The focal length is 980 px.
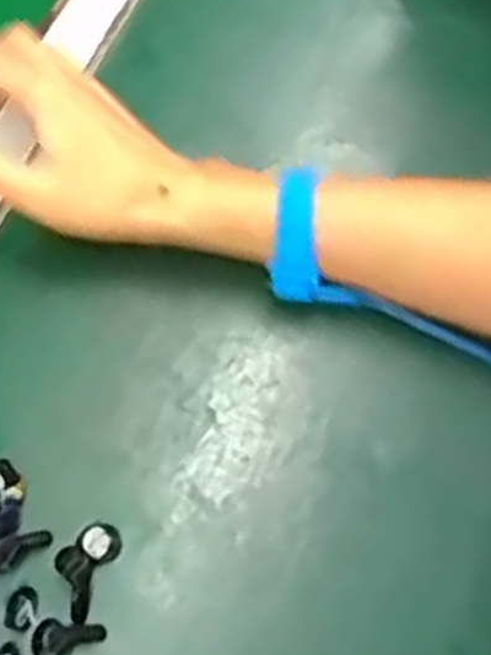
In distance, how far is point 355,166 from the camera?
55.5 centimetres

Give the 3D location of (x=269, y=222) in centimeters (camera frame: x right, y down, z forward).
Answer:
(1.2, -5.2, 48.4)

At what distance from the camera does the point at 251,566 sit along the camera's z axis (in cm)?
45.0

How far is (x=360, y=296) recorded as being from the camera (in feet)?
1.619

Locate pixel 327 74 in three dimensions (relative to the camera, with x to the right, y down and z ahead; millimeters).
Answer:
(54, -167, 637)

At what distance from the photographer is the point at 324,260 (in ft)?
1.603

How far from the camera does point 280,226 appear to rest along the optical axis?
485 mm

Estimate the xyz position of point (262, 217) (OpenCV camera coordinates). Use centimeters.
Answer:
(0.8, -5.5, 48.4)

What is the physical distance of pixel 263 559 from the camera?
17.79 inches

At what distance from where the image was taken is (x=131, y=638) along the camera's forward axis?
17.08 inches

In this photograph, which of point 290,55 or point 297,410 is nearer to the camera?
point 297,410

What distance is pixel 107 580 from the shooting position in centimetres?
44.3

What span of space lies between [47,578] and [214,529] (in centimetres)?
7.7

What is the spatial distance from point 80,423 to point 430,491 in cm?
16.4

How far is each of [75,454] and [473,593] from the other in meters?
0.184

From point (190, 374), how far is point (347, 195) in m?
0.117

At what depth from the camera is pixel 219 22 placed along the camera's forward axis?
62.6 centimetres

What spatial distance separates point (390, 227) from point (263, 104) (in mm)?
178

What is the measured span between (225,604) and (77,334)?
0.146m
